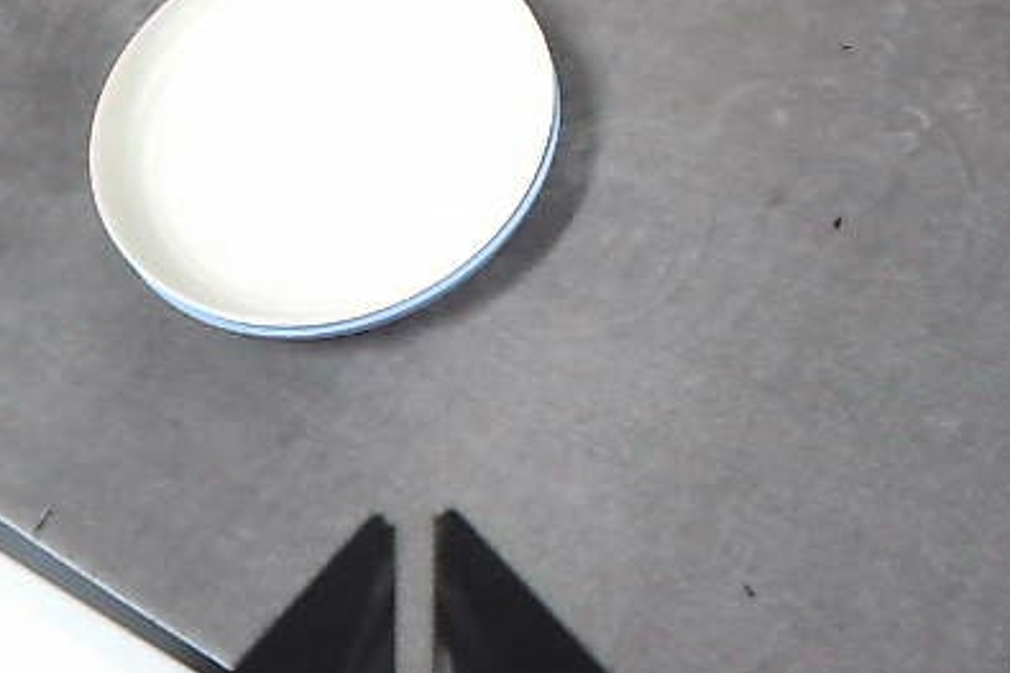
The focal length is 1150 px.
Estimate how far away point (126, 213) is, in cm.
49.1
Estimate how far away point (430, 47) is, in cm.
51.3
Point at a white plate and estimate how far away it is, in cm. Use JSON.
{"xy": [328, 124], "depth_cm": 51.2}
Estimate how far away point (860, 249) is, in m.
0.43
